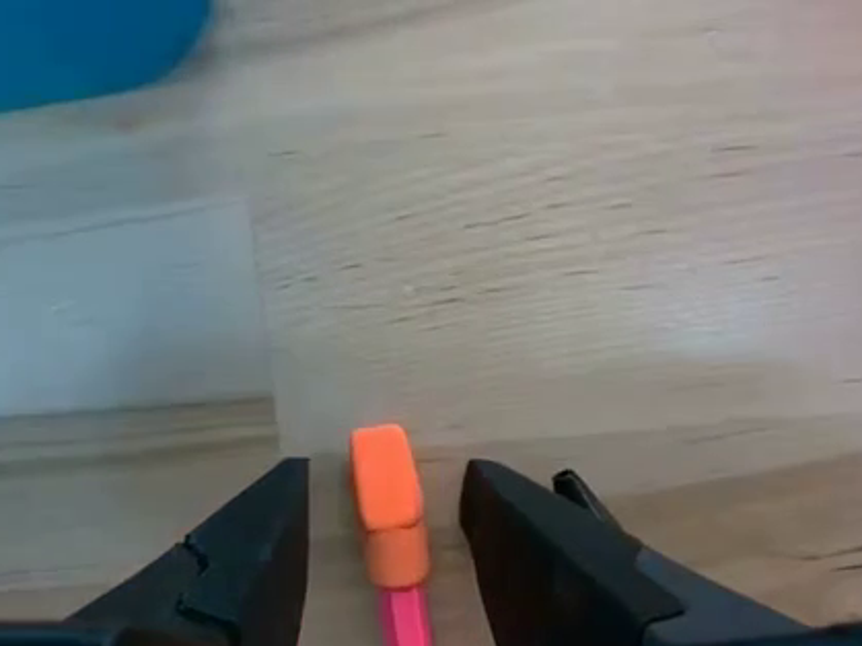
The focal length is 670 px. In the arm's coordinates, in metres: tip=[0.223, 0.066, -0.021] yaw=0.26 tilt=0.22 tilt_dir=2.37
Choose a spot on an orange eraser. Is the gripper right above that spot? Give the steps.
Orange eraser: at (385, 480)
Going straight down, the gripper lands at: (403, 492)
Offset right in the picture ≈ -0.003 m
Offset up in the picture ≈ 0.004 m
Picture right, in the arm's axes = (cos(yaw), sin(yaw)) = (cos(0.26), sin(0.26)) = (0.966, 0.257)
Picture up, in the arm's axes = (-sin(yaw), cos(yaw)) = (-0.257, 0.966)
Move = offset right * picture right + offset up * picture up = -0.003 * (0.966, 0.257) + 0.004 * (-0.257, 0.966) = (-0.004, 0.003) m
New position = tip + move = (0.223, 0.066) + (-0.004, 0.003) = (0.219, 0.069) m
Length of the move = sqrt((-0.004)^2 + 0.003^2) = 0.005 m
Lined up (within 0.02 m)? 0.005 < 0.02, so yes
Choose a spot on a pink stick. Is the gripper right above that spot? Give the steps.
Pink stick: at (408, 638)
Going straight down, the gripper lands at: (403, 492)
Offset right in the picture ≈ 0.001 m
Offset up in the picture ≈ -0.022 m
Picture right, in the arm's axes = (cos(yaw), sin(yaw)) = (cos(0.26), sin(0.26)) = (0.966, 0.257)
Picture up, in the arm's axes = (-sin(yaw), cos(yaw)) = (-0.257, 0.966)
Move = offset right * picture right + offset up * picture up = 0.001 * (0.966, 0.257) + (-0.022) * (-0.257, 0.966) = (0.007, -0.021) m
New position = tip + move = (0.223, 0.066) + (0.007, -0.021) = (0.230, 0.045) m
Length of the move = sqrt(0.007^2 + (-0.021)^2) = 0.022 m
Lined up (within 0.02 m)? 0.022 >= 0.02, so no
